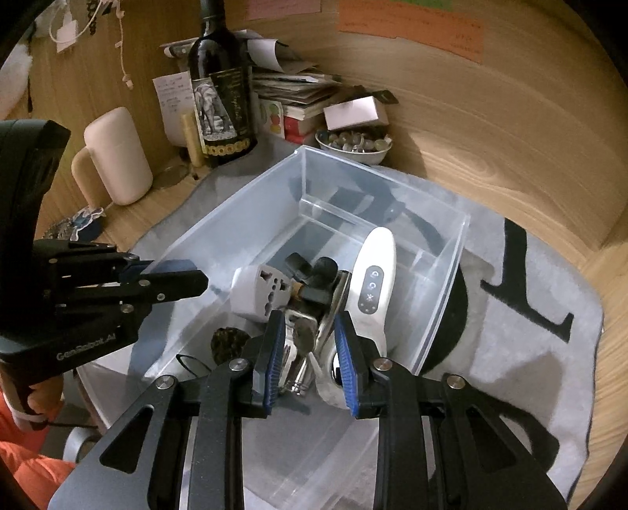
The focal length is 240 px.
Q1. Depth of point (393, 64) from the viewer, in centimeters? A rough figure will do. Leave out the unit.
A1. 24

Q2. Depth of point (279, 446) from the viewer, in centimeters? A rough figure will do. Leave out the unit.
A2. 13

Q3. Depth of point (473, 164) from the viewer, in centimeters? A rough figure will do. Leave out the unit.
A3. 28

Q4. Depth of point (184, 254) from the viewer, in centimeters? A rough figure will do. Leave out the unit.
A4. 15

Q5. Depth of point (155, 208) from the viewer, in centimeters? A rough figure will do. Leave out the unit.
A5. 30

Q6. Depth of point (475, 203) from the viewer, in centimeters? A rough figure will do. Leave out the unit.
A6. 28

